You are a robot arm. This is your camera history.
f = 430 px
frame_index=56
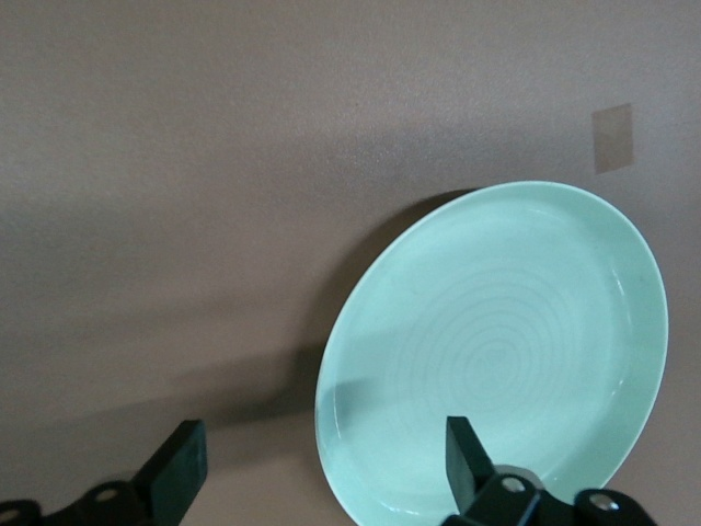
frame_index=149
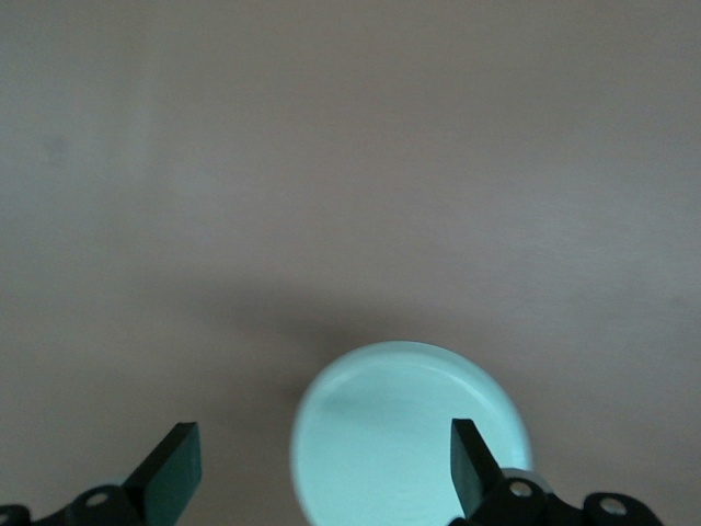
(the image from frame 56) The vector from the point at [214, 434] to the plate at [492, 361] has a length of 0.13 meters.
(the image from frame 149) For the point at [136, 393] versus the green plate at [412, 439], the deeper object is the point at [136, 393].
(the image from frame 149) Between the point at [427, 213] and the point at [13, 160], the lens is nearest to the point at [427, 213].
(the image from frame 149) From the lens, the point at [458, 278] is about 0.32 meters away.
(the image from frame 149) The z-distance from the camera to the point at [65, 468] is 0.39 meters.
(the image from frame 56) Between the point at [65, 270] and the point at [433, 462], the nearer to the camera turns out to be the point at [65, 270].
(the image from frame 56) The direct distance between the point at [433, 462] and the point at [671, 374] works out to 0.16 meters.
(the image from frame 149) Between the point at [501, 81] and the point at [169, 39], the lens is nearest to the point at [501, 81].
